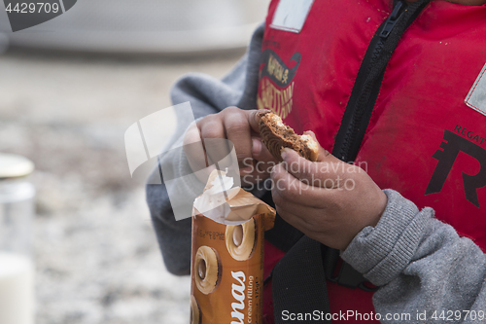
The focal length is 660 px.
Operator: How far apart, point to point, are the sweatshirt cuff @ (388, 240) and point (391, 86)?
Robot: ~0.142 m
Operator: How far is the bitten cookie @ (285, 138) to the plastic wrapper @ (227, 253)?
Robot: Around 0.099 m, point to point.
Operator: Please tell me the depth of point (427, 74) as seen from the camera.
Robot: Roughly 0.541 m.
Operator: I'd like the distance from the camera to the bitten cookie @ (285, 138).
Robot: I'd estimate 0.507 m.
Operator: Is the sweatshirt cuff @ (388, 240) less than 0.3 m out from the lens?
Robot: No.
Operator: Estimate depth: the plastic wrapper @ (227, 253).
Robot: Depth: 0.504 m.
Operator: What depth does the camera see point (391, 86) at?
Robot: I'd estimate 0.564 m.
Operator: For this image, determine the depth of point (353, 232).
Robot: 0.507 m, roughly.
